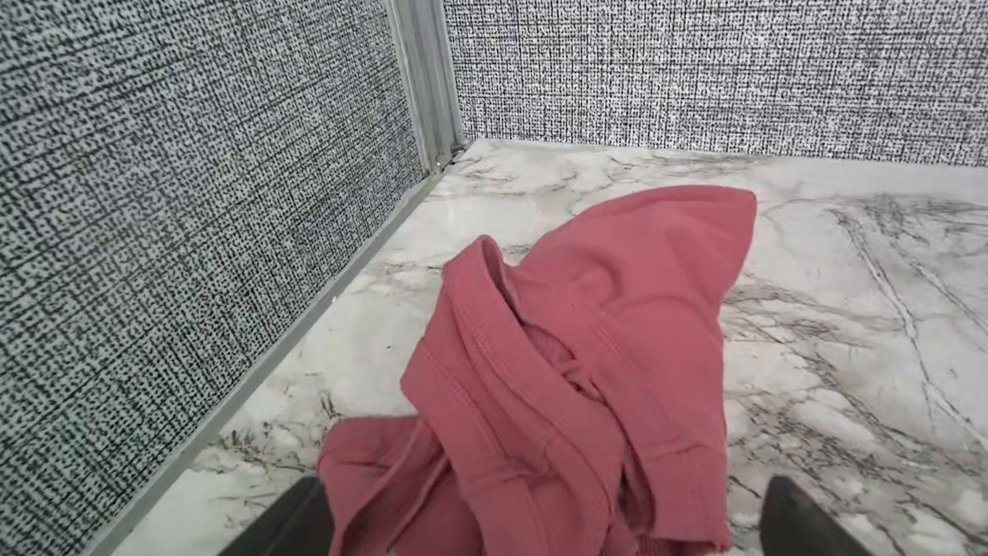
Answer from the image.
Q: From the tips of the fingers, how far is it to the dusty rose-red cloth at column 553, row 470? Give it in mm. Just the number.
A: 88
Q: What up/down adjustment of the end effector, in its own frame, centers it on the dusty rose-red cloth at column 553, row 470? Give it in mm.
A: down: 65
